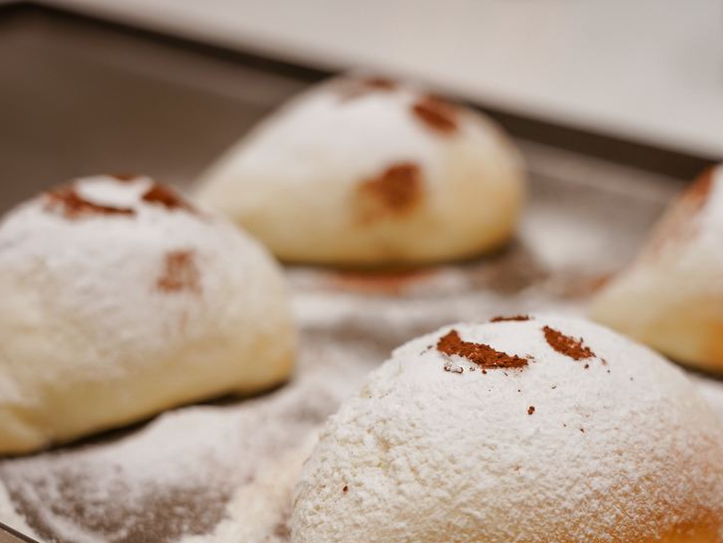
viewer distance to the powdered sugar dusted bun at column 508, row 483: 0.33 m
